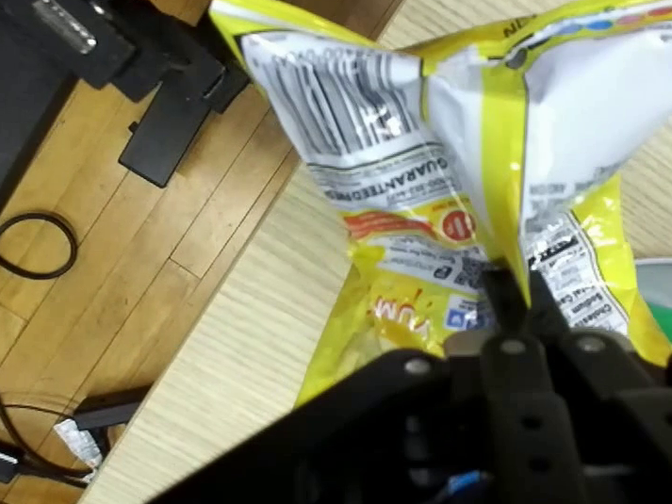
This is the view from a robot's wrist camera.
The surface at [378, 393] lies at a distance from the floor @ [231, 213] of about 0.990 m.
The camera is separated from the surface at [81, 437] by 1.157 m.
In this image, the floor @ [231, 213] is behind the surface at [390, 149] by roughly 0.930 m.
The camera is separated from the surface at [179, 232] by 1.090 m.
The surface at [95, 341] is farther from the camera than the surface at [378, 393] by 1.017 m.
